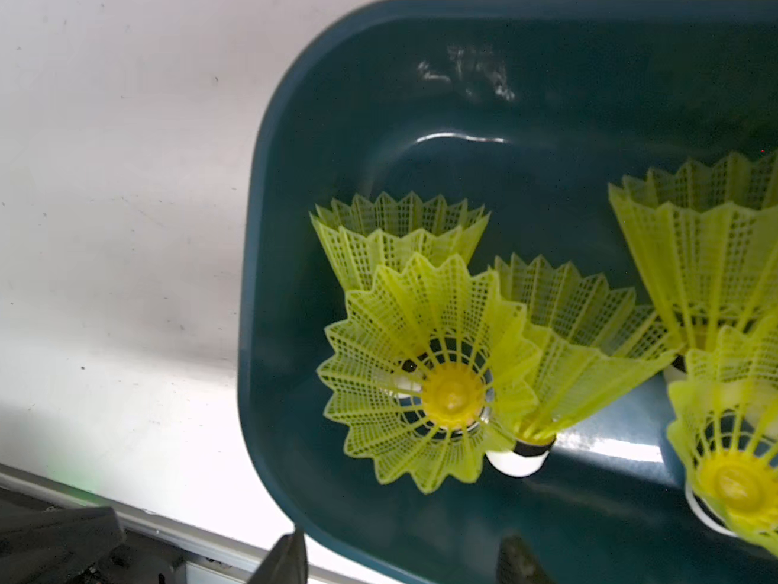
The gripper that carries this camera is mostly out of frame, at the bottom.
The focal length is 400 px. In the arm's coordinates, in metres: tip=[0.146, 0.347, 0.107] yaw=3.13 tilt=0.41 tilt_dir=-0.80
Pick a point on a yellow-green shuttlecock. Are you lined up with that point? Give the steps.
Yellow-green shuttlecock: pixel (426, 372)
Where the gripper would land: (430, 465)
Offset right in the image ≈ -0.005 m
Offset up in the image ≈ 0.026 m
Image right, in the arm's axes = (cos(yaw), sin(yaw)) = (cos(3.13), sin(3.13)) = (-1.000, 0.012)
Image up, in the arm's axes = (-sin(yaw), cos(yaw)) = (-0.012, -1.000)
Move = offset right × image right + offset up × image up = -0.005 × (-1.000, 0.012) + 0.026 × (-0.012, -1.000) = (0.005, -0.026) m
Target = tip + move = (0.146, 0.347) + (0.005, -0.026) = (0.151, 0.321) m
Distance to move = √(0.005² + (-0.026)²) = 0.026 m
Lined up (within 0.02 m)? 0.026 ≥ 0.02, so no
